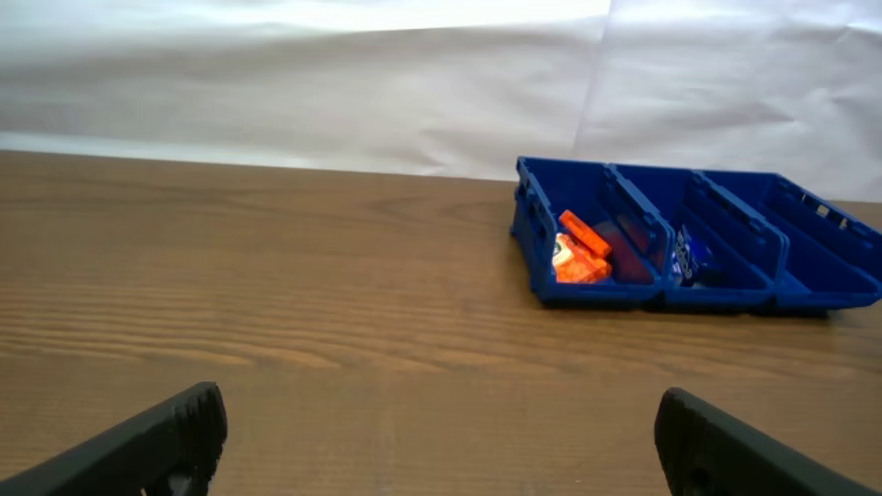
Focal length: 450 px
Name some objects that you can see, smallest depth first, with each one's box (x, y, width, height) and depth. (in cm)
1. blue plastic bin: [511, 157, 157, 147], 39.5 cm
2. blue plastic bin: [612, 165, 176, 144], 39.8 cm
3. blue plastic bin: [706, 171, 176, 138], 40.5 cm
4. orange snack package: [553, 234, 59, 48], 40.5 cm
5. dark blue snack package: [671, 223, 54, 65], 42.2 cm
6. orange snack package: [560, 209, 52, 50], 43.4 cm

